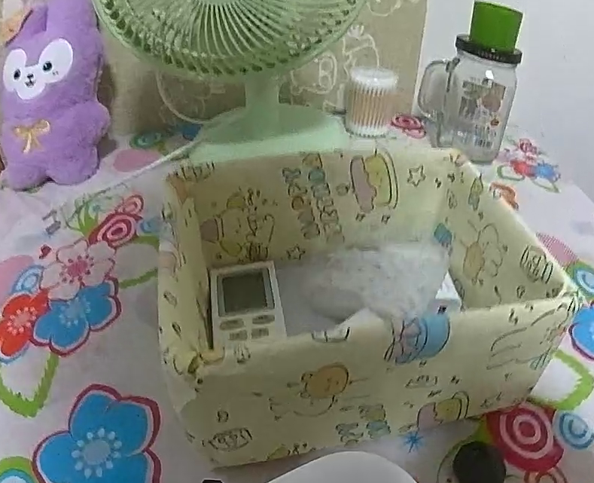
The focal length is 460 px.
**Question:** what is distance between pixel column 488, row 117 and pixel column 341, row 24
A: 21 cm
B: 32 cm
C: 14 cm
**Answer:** A

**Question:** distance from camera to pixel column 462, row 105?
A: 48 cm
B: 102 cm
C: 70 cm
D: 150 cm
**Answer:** A

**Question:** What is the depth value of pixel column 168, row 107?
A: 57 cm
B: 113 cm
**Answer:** A

